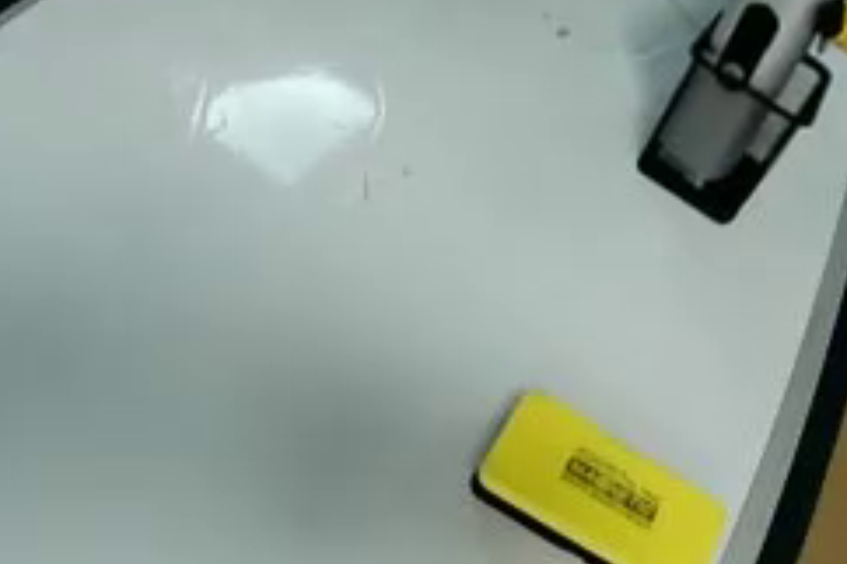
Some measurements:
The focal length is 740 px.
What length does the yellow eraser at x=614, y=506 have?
10.9 centimeters
